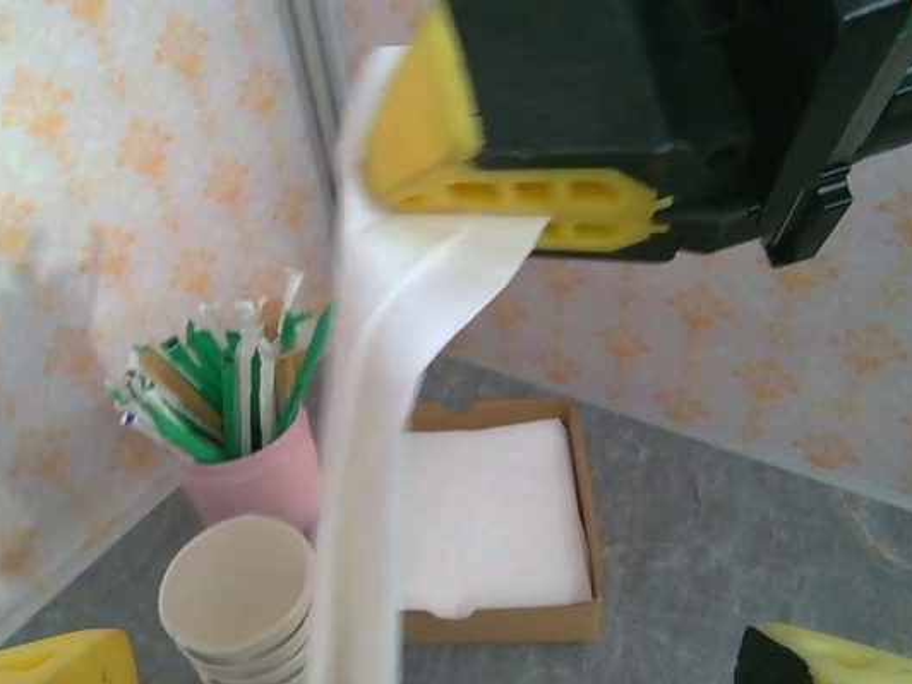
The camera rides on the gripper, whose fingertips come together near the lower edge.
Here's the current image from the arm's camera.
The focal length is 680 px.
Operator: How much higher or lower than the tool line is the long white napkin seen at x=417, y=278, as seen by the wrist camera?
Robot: Up by 0.037 m
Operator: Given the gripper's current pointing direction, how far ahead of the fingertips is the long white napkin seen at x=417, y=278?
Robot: 0.065 m
